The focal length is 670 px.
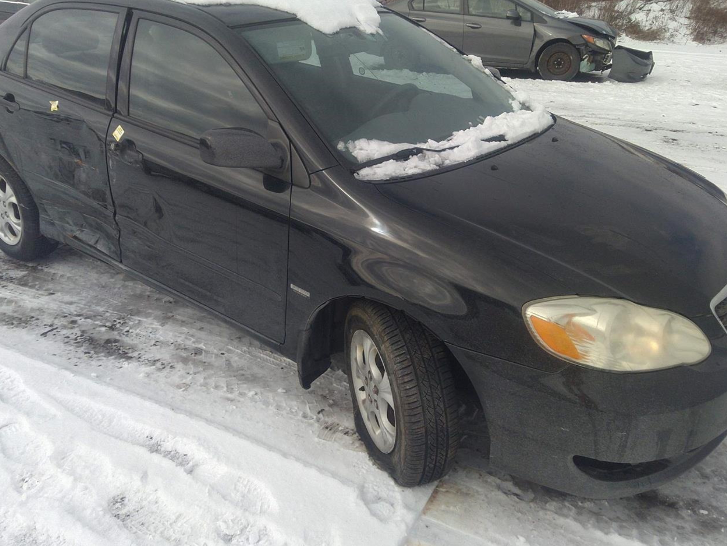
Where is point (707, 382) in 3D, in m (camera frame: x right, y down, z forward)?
(1.06, 0.34, 2.11)

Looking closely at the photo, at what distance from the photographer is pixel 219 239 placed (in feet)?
9.34

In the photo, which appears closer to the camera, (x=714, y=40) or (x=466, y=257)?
(x=466, y=257)

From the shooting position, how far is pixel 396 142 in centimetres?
271

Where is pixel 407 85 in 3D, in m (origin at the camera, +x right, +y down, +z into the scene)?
(0.20, -0.87, 3.06)

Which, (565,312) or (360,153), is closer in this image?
(565,312)

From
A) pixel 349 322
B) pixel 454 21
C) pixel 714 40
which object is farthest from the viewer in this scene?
pixel 714 40

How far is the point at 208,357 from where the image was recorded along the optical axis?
3298mm

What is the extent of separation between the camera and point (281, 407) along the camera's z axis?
295 cm

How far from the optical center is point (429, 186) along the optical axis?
8.18 feet

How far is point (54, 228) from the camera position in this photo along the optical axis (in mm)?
3789

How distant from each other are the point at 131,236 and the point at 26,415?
3.10 feet

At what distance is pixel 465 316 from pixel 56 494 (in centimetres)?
162

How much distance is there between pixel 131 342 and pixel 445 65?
7.12ft

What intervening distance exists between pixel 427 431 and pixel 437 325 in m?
0.39

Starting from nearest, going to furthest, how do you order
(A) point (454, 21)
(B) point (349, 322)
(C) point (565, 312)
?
1. (C) point (565, 312)
2. (B) point (349, 322)
3. (A) point (454, 21)

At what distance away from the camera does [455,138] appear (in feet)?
9.41

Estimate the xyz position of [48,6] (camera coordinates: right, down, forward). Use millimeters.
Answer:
(-1789, -1511, 3663)

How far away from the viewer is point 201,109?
2.83 meters

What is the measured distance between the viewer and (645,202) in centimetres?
266

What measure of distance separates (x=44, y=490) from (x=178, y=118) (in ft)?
5.23

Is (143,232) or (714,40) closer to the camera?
(143,232)

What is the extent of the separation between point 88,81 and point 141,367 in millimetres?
1461
